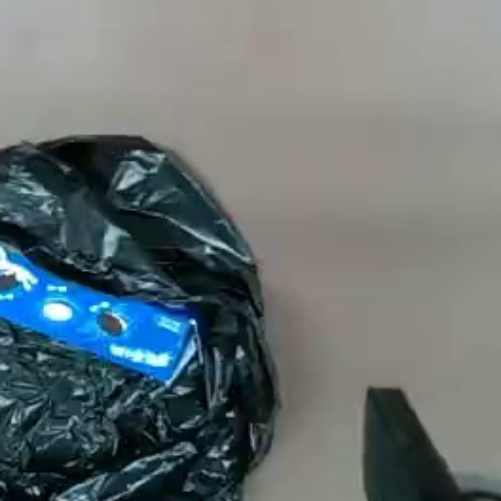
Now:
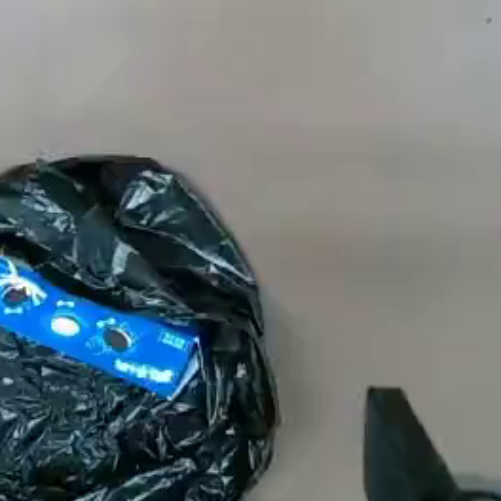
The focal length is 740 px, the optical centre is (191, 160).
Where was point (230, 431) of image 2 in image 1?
[230, 414]
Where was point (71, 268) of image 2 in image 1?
[61, 252]
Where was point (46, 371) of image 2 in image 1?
[42, 356]
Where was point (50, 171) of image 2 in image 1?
[36, 153]
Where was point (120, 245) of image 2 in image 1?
[110, 228]
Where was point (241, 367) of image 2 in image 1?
[240, 349]
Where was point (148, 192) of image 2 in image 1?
[140, 172]
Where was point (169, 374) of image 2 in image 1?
[166, 358]
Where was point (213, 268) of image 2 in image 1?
[208, 249]
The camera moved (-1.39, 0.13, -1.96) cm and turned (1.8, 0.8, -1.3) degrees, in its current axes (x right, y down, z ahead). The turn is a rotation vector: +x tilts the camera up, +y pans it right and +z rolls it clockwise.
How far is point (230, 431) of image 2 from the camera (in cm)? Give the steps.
Match in image 1: (230, 414)
Lens distortion: small
With the camera's turn undone = (230, 414) rotated by (-1.8, -0.8, 1.3) degrees = (214, 441)
Parallax in x = 214 - 230 = -16 px
Pixels from centre = 214 - 191 = 23 px
Depth = (focal length * move right - pixels from centre * move ahead) / parallax = (740 * (-1.39) - 23 * (-1.96)) / (-16) = (-1028.6 - (-45.08)) / (-16) = -983.52 / (-16) = 61.5 cm
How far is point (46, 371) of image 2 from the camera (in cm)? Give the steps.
Match in image 1: (42, 356)
Lens distortion: small
With the camera's turn undone = (42, 356) rotated by (-1.8, -0.8, 1.3) degrees = (25, 378)
Parallax in x = 25 - 46 = -21 px
Pixels from centre = 25 - 191 = -166 px
Depth = (focal length * move right - pixels from centre * move ahead) / parallax = (740 * (-1.39) - (-166) * (-1.96)) / (-21) = (-1028.6 - 325.36) / (-21) = -1353.96 / (-21) = 64.5 cm
